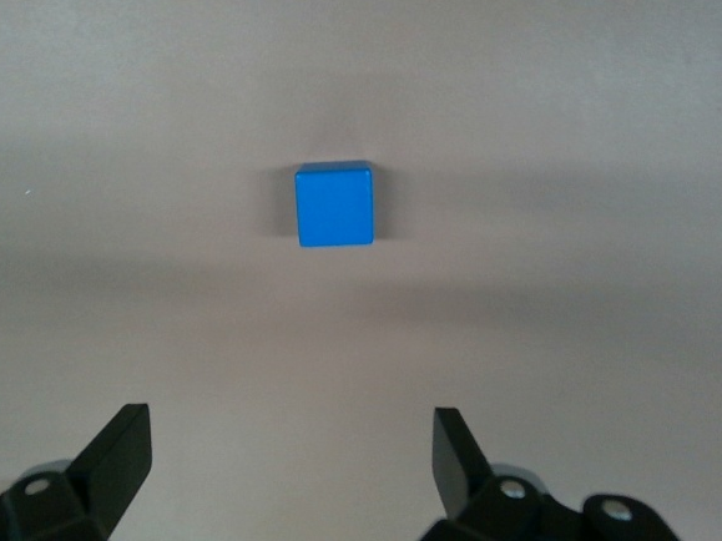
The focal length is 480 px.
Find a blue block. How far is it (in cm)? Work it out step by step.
Position in the image: (332, 191)
Endpoints: (297, 205), (372, 202)
Span in pixels = sqrt((372 - 297)^2 + (205 - 202)^2) = 75 px
True span ≈ 4.8 cm
Depth = focal length * true span / span in pixels = 480 * 4.8 / 75 = 30.7 cm
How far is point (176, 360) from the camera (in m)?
0.40
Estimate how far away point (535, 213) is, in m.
0.36
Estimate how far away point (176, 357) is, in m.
0.40
